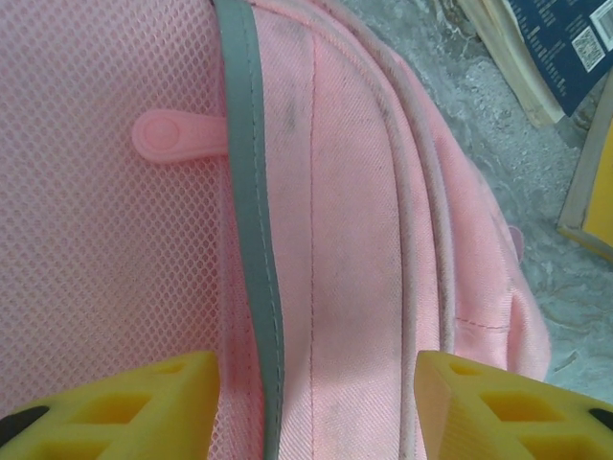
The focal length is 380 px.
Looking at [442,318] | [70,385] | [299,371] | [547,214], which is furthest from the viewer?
[547,214]

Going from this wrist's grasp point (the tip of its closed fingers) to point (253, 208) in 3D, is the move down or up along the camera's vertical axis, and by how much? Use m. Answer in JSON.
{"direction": "up", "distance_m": 0.041}

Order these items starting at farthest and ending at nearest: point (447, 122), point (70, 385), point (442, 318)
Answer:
point (447, 122), point (442, 318), point (70, 385)

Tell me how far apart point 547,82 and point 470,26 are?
61 millimetres

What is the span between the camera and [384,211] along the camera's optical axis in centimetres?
12.1

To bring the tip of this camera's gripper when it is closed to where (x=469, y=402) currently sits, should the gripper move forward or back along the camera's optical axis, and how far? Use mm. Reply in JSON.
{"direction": "back", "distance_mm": 28}

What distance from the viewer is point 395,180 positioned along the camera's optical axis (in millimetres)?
122

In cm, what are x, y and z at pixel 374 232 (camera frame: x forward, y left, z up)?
(12.1, -2.0, -0.1)

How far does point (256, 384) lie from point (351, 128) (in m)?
0.080

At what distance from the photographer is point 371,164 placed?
12.0cm

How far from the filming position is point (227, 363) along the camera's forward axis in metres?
0.100

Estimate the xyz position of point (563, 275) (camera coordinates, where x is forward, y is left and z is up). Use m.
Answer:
(0.271, -0.184, -0.033)

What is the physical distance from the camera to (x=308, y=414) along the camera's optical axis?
0.113 metres

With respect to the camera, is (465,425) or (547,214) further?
(547,214)

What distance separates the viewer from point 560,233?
269mm

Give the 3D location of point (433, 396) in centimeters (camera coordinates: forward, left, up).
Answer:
(8.0, -2.6, -3.6)

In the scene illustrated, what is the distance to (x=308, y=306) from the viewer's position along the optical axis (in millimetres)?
114

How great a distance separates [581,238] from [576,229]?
14 millimetres

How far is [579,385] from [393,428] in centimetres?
23.6

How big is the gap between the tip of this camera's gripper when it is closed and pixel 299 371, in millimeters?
21

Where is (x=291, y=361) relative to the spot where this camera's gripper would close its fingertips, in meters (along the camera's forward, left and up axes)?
(0.017, 0.007, -0.003)

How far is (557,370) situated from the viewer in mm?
270

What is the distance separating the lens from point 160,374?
0.252ft

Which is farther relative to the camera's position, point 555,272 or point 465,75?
point 555,272

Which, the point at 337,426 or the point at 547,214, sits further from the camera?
the point at 547,214

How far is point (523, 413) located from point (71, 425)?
3.14 inches
